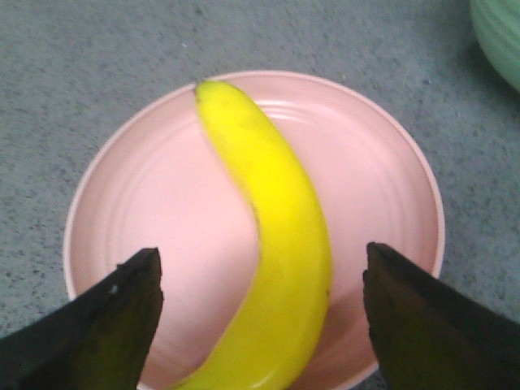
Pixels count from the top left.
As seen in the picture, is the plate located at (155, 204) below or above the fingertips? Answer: Above.
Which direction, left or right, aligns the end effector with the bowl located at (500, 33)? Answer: Right.
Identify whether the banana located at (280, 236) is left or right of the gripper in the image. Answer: Right.
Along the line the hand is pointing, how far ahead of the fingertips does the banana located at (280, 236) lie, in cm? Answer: 6.4 centimeters.
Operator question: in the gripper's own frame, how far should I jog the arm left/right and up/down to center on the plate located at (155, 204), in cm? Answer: 6.2 centimeters left, then 2.9 centimeters down.
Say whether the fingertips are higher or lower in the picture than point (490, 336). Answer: Higher.
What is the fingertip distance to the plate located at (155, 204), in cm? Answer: 14.6 centimeters.
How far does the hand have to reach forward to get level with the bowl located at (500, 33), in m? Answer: 0.139 meters.
